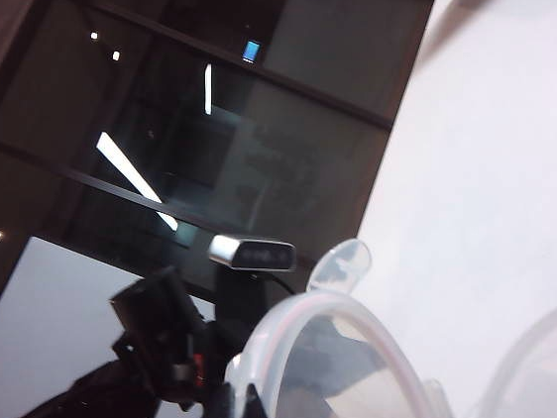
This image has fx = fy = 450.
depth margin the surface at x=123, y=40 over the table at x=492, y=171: 8.0 feet.
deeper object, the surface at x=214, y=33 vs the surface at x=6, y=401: The surface at x=214, y=33.
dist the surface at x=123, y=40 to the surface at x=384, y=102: 5.6 feet.
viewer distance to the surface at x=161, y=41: 9.5 feet.
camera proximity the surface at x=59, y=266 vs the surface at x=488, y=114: The surface at x=488, y=114.
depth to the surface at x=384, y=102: 9.6 feet.
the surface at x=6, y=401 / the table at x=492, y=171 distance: 4.4 feet.
